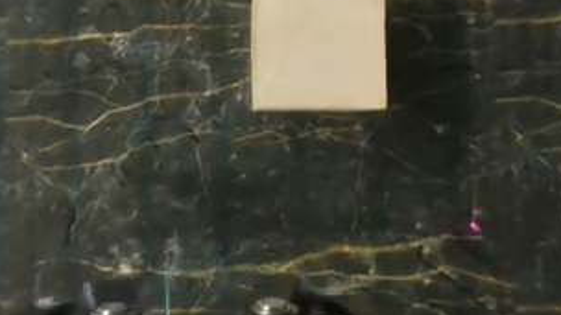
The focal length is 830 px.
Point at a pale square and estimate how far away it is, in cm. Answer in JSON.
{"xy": [318, 21], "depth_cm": 38.2}
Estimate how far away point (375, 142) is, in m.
0.436
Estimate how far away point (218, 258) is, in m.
0.432
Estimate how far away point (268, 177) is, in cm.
43.5
